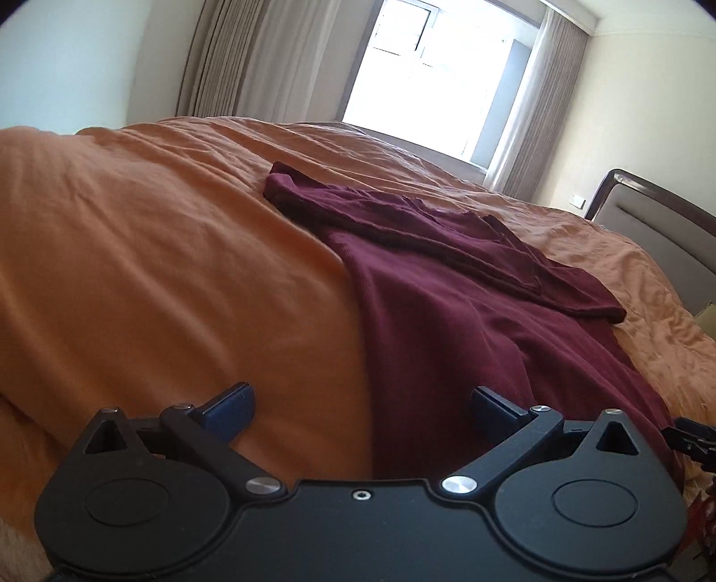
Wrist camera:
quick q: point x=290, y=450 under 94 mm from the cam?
no

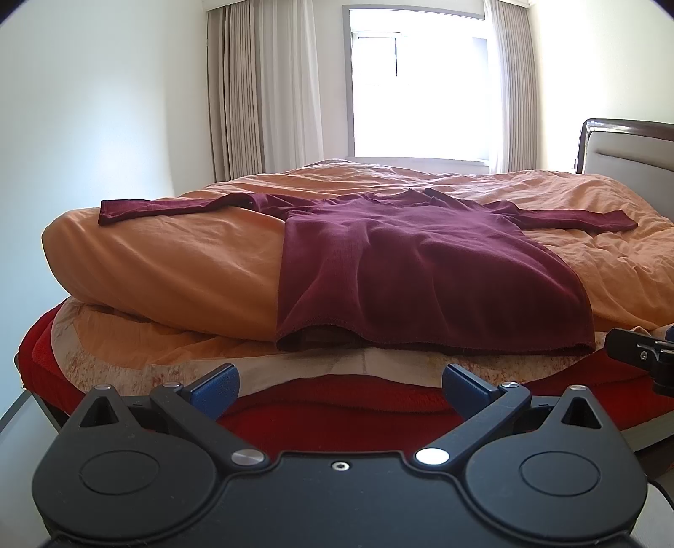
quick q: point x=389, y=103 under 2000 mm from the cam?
no

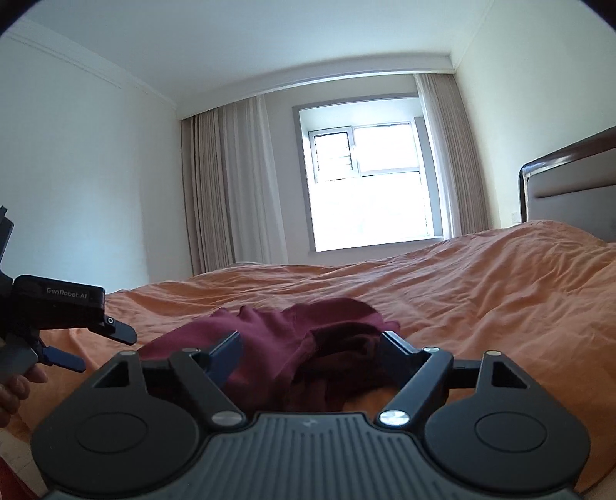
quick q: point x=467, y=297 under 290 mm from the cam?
no

